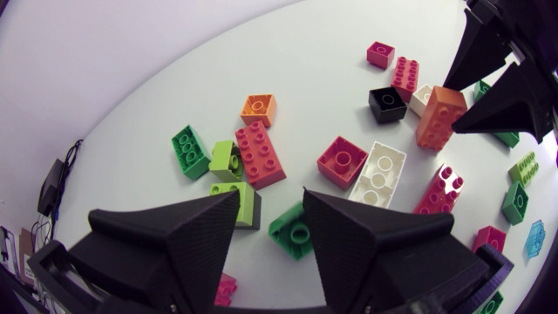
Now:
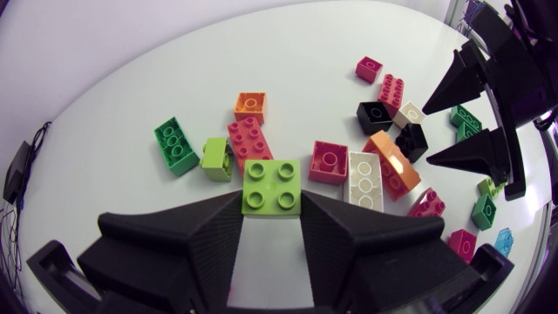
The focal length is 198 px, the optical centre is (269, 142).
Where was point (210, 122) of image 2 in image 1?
[222, 127]
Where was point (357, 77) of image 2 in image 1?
[370, 64]
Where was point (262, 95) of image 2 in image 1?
[269, 97]
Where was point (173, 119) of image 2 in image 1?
[188, 127]
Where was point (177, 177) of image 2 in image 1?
[193, 181]
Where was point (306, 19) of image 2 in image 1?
[314, 13]
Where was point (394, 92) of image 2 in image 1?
[408, 75]
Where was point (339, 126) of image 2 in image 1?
[351, 120]
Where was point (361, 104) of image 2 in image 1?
[371, 91]
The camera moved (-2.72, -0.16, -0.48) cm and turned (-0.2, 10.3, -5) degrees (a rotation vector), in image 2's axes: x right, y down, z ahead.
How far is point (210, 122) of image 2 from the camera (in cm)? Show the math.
Match in image 1: (222, 127)
Lens distortion: small
With the camera's turn undone = (222, 127) rotated by (0.2, -10.3, 5) degrees = (184, 119)
Shift in x = 184 − 210 = -26 px
Pixels from centre = 184 − 269 = -85 px
Depth = (focal length × move right − pixels from centre × move ahead) ÷ shift = (198 × (-2.72) − (-85) × (-0.48)) ÷ (-26) = (-538.56 − 40.8) ÷ (-26) = -579.36 ÷ (-26) = 22.3 cm
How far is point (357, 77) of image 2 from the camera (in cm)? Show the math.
Match in image 1: (370, 64)
Lens distortion: too large to triangulate
Estimated depth ≈ 26.0 cm
